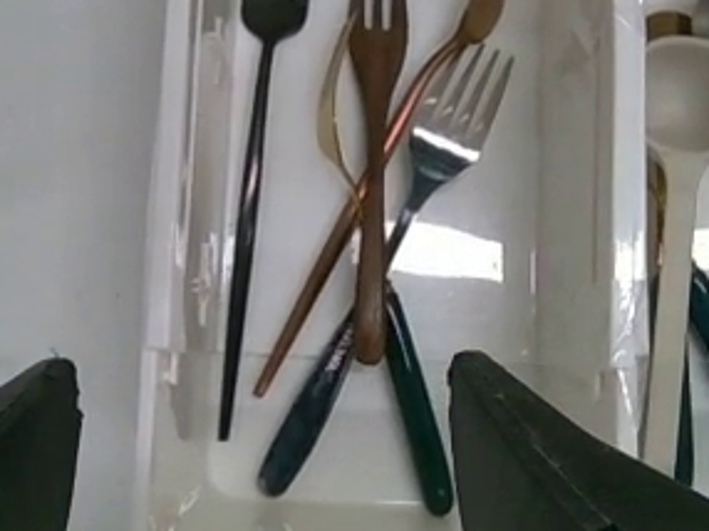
Query: the depth at the spot at pixel (638, 289), in m? Digits only.
Result: 0.290
Query: the depth at the spot at pixel (613, 241), in m? Digits only.
Result: 0.290
Query: the depth at the spot at pixel (266, 8), in m? Digits only.
Result: 0.383
